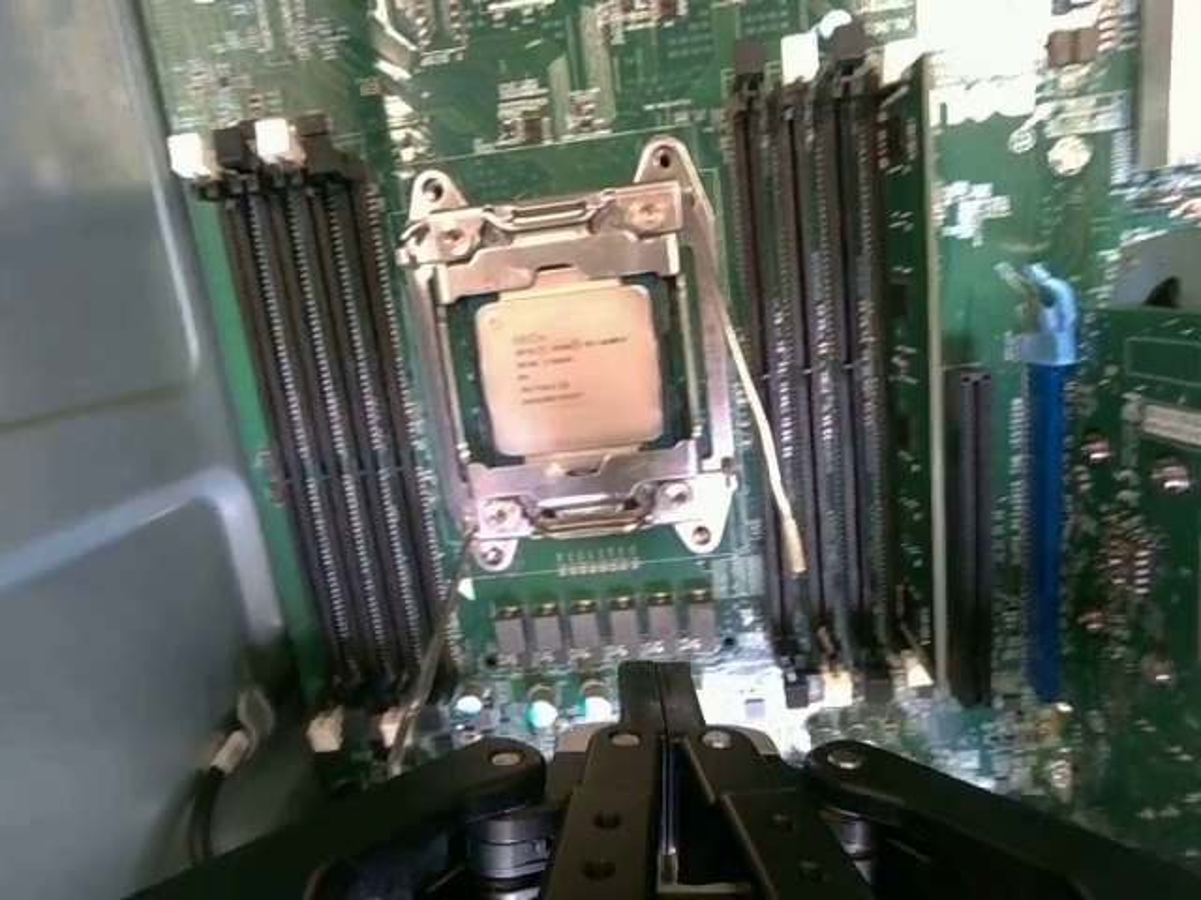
Input: Set the gripper width for the cpu: how wide is it? Reply in plain English.
Output: The breadth of the cpu is about 4.4 cm.
Input: Report the point-to-point distance between the green motherboard at (562, 74) and the cpu at (565, 362). Reply in plain English.
Output: From the green motherboard to the cpu it is 6.7 cm.
Input: Quick one: depth of the thin socket lever? Reply in plain English.
Output: The distance between the lens and the thin socket lever is 18.7 cm.
